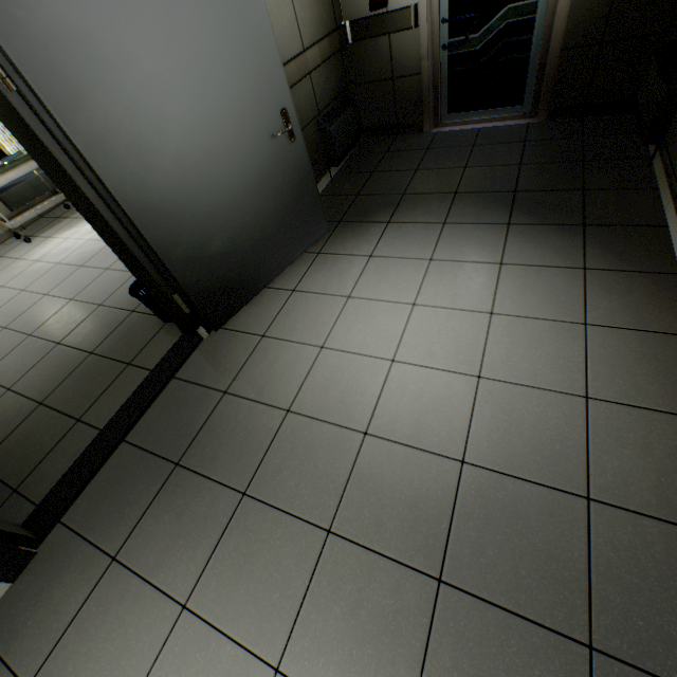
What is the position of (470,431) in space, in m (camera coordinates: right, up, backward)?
(0.67, -0.47, -1.71)

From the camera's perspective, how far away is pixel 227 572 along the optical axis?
5.08ft

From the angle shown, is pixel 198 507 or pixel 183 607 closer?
pixel 183 607

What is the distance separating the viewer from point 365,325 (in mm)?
2350

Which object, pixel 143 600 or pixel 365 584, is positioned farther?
pixel 143 600

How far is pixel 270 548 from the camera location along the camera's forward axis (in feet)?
5.16

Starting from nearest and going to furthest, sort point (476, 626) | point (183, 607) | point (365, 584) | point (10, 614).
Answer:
1. point (476, 626)
2. point (365, 584)
3. point (183, 607)
4. point (10, 614)

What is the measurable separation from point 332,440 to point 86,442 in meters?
1.69

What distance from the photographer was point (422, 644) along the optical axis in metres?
1.25

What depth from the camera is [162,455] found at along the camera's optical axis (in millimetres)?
2041

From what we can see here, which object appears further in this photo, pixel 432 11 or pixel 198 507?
pixel 432 11

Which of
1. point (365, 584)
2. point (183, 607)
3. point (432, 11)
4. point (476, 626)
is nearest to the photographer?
point (476, 626)

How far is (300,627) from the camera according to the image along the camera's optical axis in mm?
1358

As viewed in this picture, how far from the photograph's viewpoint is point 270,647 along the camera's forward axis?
134 cm

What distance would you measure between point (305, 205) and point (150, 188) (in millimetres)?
1259

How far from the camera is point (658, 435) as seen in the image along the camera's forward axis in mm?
1507

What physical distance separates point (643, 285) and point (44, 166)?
3399 millimetres

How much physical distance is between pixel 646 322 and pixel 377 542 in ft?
6.13

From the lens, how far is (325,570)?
57.7 inches

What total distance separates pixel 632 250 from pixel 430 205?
61.3 inches

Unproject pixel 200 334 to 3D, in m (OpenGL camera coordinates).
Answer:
(-1.06, 0.03, -2.61)

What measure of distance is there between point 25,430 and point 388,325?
8.92ft

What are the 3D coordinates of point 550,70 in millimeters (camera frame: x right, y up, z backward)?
(2117, 2677, -3379)
